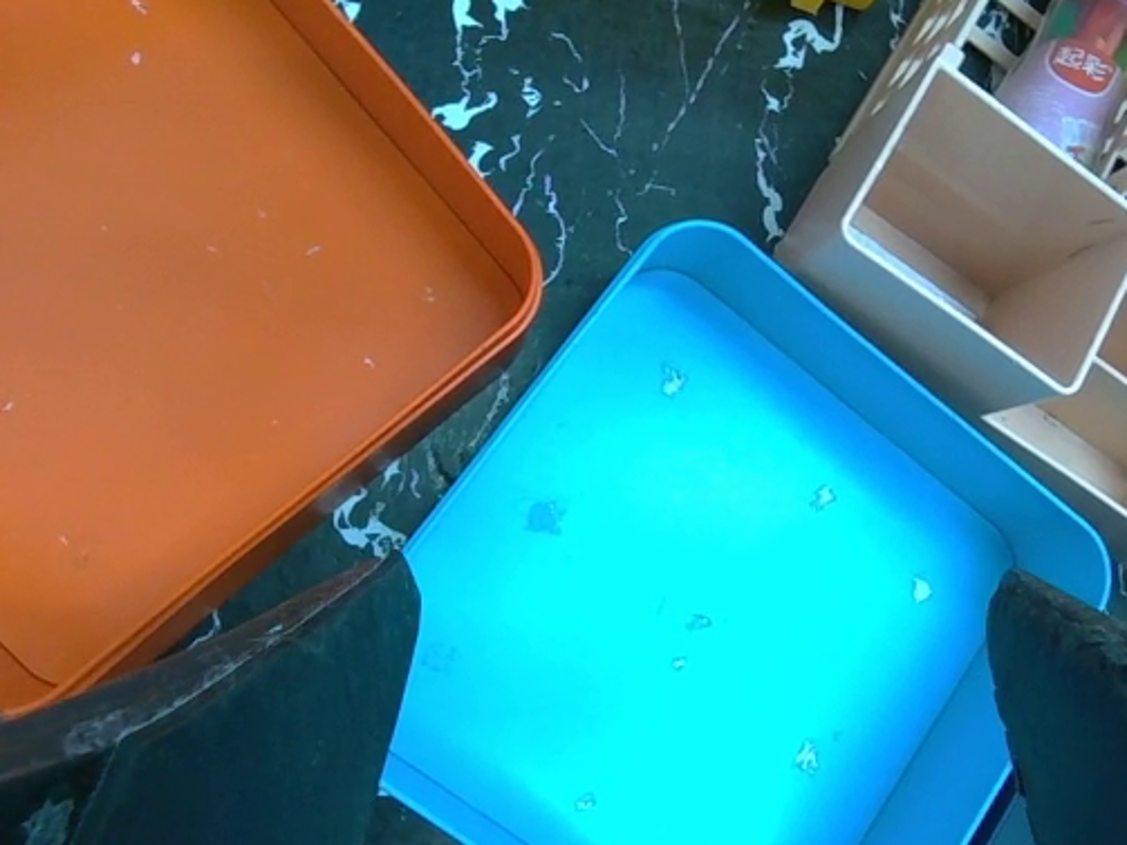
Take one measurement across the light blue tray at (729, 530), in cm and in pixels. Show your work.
True size ~ 19.4 cm
Edge pixels: (477, 455), (989, 803)
Size in pixels = sqrt((989 - 477)**2 + (803 - 455)**2) = 619 px
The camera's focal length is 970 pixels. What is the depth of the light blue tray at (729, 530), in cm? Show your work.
Distance = focal length * true size / size in pixels = 970 * 19.4 / 619 = 30.4 cm
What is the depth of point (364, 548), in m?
0.31
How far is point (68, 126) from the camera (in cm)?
29.1
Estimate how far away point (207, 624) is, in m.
0.29
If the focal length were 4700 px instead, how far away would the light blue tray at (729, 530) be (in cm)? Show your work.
Distance = focal length * true size / size in pixels = 4700 * 19.4 / 619 = 147.3 cm
